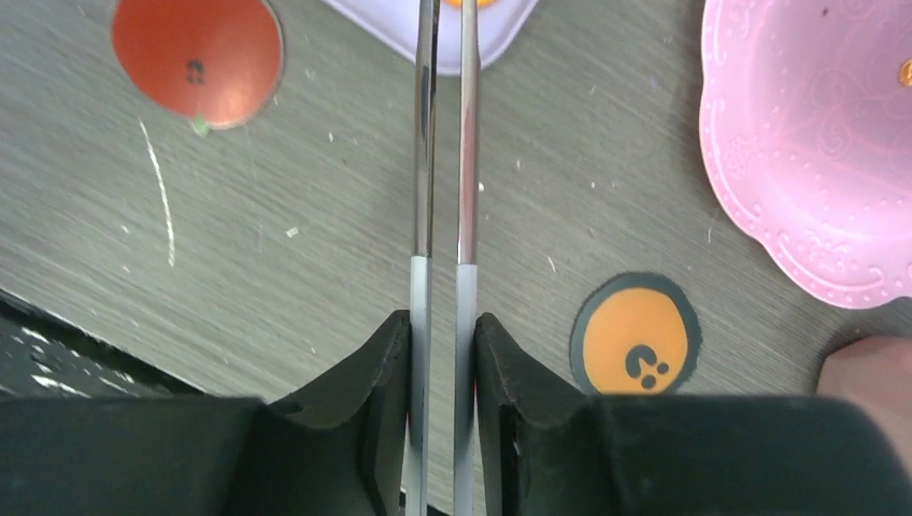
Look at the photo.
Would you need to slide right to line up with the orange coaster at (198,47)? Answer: no
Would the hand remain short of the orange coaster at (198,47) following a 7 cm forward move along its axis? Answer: yes
